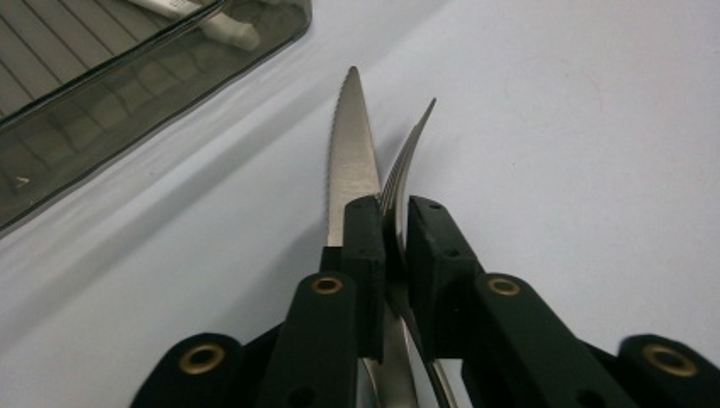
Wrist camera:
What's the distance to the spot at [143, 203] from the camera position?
approx. 12.2 centimeters
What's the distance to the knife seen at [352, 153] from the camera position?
approx. 12.1 centimeters
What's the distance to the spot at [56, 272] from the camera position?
approx. 11.3 centimeters
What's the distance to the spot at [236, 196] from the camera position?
approx. 12.5 centimeters
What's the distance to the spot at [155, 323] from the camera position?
approx. 10.9 centimeters
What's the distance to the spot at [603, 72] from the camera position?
approx. 15.2 centimeters
